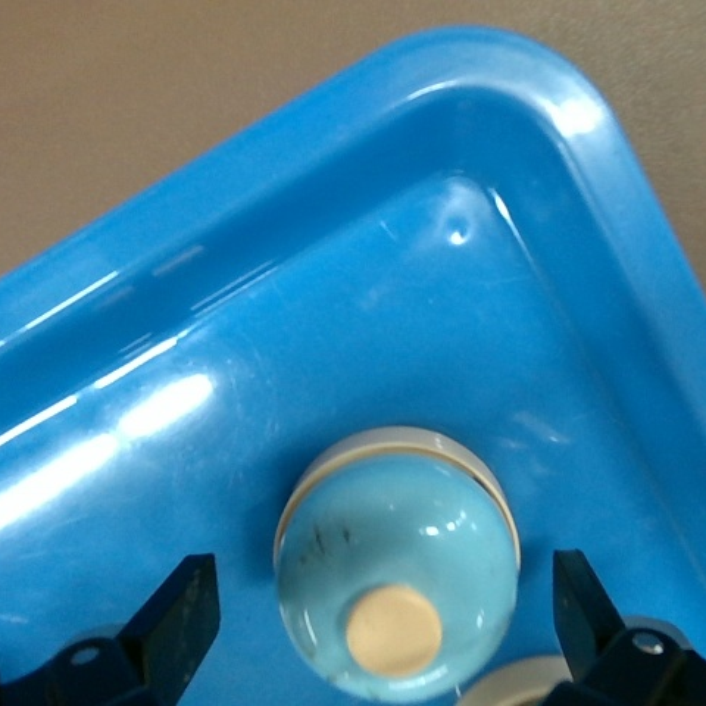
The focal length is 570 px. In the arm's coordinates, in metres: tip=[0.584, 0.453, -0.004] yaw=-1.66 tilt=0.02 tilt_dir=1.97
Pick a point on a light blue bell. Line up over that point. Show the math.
Light blue bell: at (397, 559)
Going straight down, the gripper lands at: (385, 562)
Offset right in the picture ≈ 0.005 m
Offset up in the picture ≈ 0.020 m
Picture right, in the arm's axes = (cos(yaw), sin(yaw)) = (cos(-1.66), sin(-1.66)) = (-0.089, -0.996)
Picture up, in the arm's axes = (-sin(yaw), cos(yaw)) = (0.996, -0.089)
Move = offset right · picture right + offset up · picture up = 0.005 · (-0.089, -0.996) + 0.020 · (0.996, -0.089) = (0.019, -0.007) m
Target = tip + move = (0.584, 0.453) + (0.019, -0.007) = (0.603, 0.446) m
Length of the move = √(0.019² + (-0.007)²) = 0.02025 m
Lined up to begin with (within 0.02 m)? 0.02025 ≥ 0.02, so no
